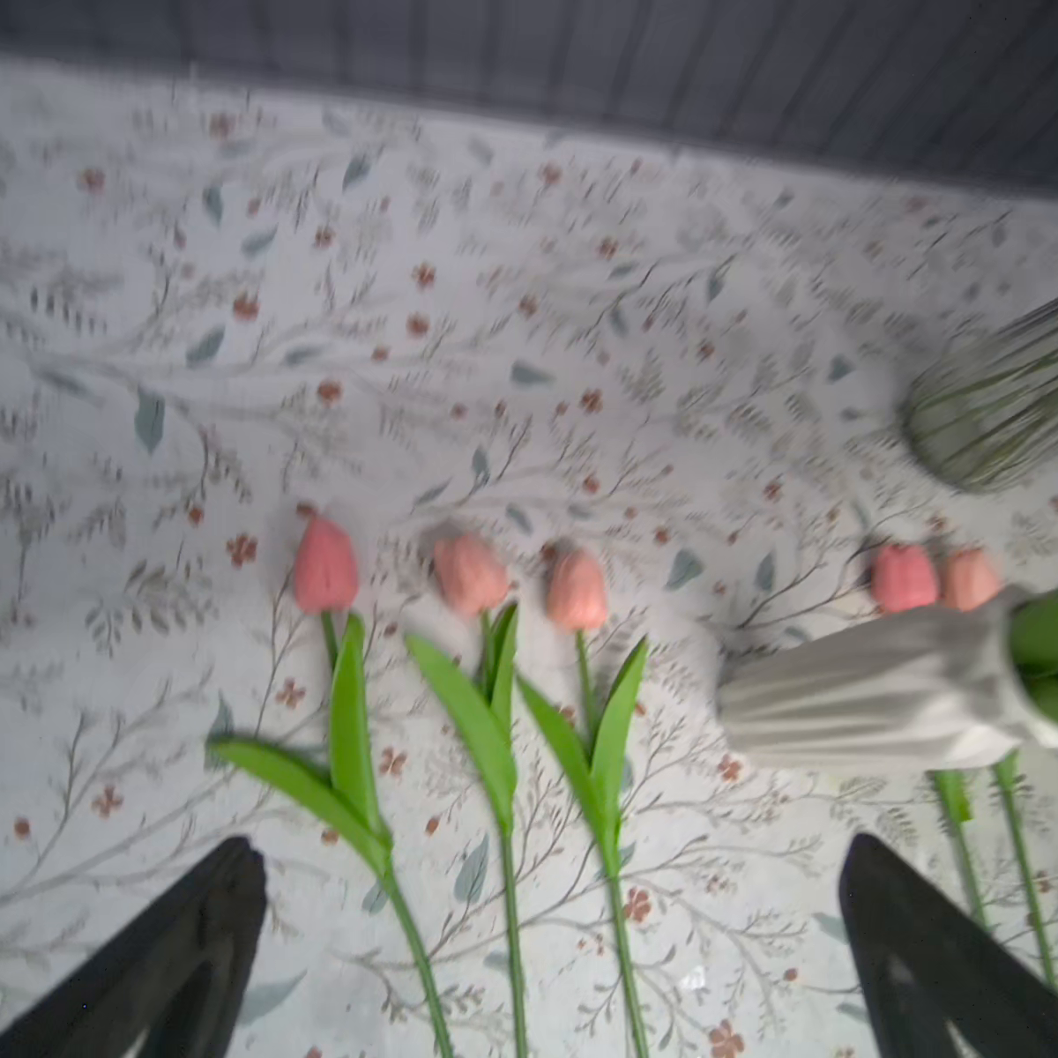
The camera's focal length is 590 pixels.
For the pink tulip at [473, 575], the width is 34 millimetres.
